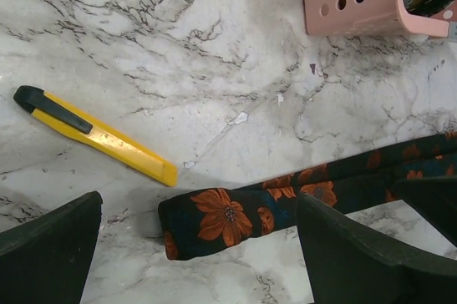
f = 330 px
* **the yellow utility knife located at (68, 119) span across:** 1.5 centimetres
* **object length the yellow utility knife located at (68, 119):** 10.2 centimetres
